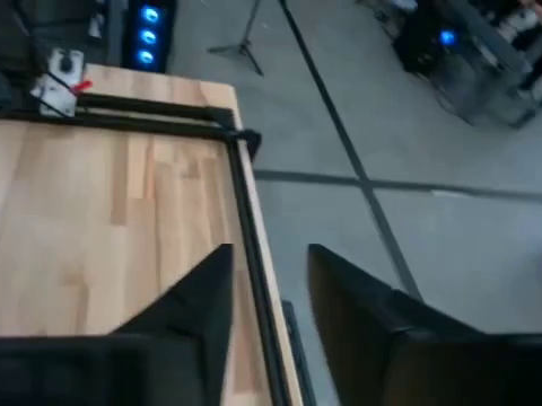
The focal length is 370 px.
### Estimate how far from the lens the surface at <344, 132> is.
It's about 243 cm away.

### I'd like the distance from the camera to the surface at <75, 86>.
About 61 cm.

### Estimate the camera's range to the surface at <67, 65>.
It's 67 cm away.

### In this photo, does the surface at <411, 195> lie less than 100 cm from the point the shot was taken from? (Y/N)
N

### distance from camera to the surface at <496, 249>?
Close to 222 cm.

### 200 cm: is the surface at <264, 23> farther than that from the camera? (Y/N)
Y

